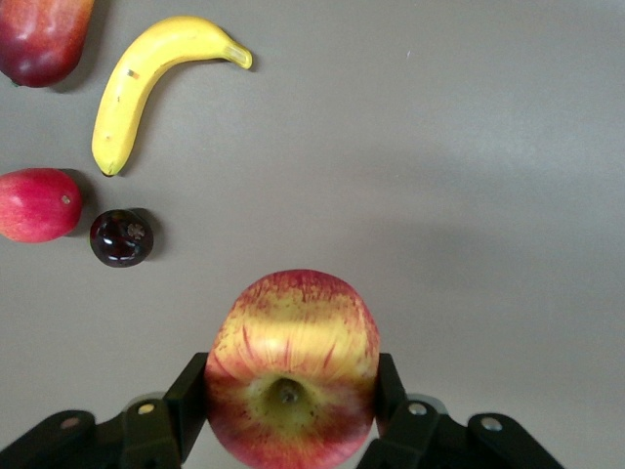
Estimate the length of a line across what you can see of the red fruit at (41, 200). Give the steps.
True span ≈ 7.1 cm
Endpoints: (41, 168), (41, 241)
Span in pixels = 241 - 168 = 73 px
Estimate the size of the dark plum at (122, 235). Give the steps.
True span ≈ 5.9 cm
Endpoints: (122, 209), (122, 267)
Span in pixels = 267 - 209 = 58 px
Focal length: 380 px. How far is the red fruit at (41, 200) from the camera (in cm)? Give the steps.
Distance from the camera = focal length * true span / span in pixels = 380 * 7.1 / 73 = 37.0 cm
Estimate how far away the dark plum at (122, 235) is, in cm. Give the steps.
Distance from the camera = focal length * true span / span in pixels = 380 * 5.9 / 58 = 38.7 cm
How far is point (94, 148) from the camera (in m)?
0.367
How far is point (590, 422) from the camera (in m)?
0.505
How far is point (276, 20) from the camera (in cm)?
36.9
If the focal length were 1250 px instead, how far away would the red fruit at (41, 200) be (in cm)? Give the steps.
Distance from the camera = focal length * true span / span in pixels = 1250 * 7.1 / 73 = 121.6 cm
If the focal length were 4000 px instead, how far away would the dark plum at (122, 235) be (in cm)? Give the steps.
Distance from the camera = focal length * true span / span in pixels = 4000 * 5.9 / 58 = 406.9 cm
